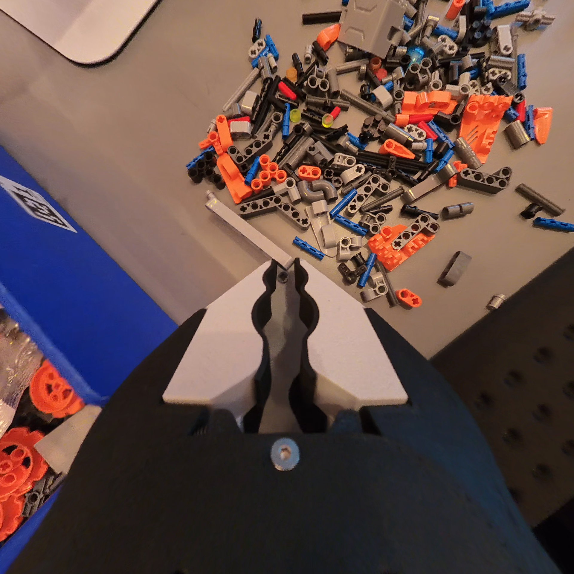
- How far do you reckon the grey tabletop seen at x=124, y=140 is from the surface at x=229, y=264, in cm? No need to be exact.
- 13 cm
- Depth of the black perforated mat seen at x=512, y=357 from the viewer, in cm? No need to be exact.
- 14 cm
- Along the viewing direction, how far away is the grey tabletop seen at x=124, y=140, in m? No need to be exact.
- 0.18 m
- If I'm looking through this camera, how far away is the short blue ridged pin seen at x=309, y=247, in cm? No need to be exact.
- 17 cm
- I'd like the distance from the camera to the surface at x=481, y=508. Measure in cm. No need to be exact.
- 4 cm
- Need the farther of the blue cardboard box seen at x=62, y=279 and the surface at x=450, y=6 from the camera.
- the surface at x=450, y=6
